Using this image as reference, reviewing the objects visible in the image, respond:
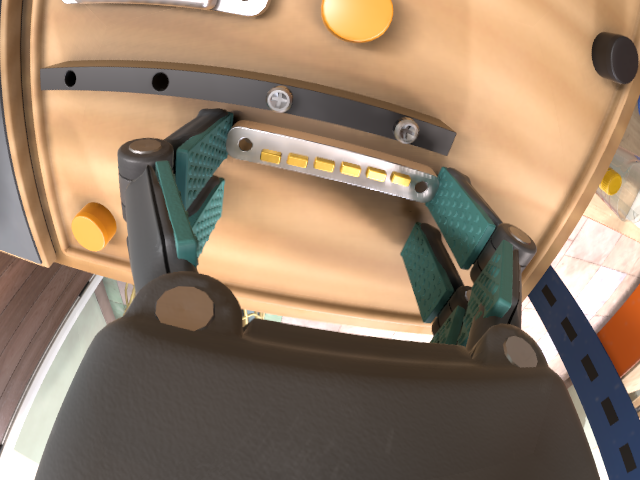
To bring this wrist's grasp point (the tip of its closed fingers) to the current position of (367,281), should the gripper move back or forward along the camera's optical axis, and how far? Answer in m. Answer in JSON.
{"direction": "forward", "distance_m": 0.048}

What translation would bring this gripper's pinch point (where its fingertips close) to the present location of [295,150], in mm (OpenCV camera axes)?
(-13, -18, -10)

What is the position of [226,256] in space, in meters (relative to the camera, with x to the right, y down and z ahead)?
(-0.051, 0.009, 0.166)

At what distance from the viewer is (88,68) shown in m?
0.086

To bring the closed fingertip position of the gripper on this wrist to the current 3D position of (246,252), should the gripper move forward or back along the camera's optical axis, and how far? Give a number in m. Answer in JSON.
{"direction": "forward", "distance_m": 0.036}

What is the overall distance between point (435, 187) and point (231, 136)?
0.283ft

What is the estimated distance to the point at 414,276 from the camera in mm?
135

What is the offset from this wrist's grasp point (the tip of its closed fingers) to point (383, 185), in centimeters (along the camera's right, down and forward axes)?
(2.3, -0.6, -0.1)

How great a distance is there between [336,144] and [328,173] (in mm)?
12

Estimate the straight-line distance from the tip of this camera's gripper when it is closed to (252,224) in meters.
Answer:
0.045

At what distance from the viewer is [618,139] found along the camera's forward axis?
123 mm

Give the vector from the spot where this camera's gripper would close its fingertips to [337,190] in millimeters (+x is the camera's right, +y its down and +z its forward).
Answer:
(5, -6, 14)

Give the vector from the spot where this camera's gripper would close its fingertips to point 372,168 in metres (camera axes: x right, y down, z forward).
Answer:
(0.017, -0.011, -0.008)

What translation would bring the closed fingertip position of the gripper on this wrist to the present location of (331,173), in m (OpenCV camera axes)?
(0.001, -0.010, -0.004)

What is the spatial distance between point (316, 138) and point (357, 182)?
24 mm

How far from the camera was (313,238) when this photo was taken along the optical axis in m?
0.158

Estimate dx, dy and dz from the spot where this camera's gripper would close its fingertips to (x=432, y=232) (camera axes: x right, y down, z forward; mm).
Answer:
(48, 13, 9)

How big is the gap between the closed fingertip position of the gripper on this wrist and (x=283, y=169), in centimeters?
2.6

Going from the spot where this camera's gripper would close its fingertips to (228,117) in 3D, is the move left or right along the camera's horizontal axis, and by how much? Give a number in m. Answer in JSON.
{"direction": "left", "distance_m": 0.038}

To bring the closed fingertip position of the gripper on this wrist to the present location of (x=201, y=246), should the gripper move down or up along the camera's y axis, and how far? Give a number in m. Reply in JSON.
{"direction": "down", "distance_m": 0.019}
